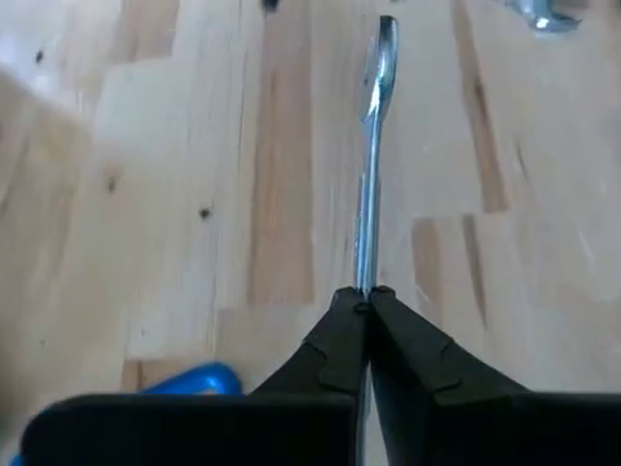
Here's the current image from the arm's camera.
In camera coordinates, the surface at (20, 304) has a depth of 8.4 in.
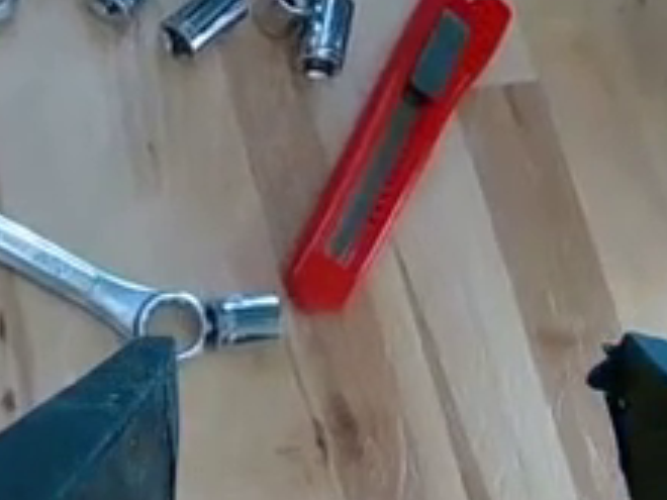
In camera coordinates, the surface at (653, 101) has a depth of 16.3 in.
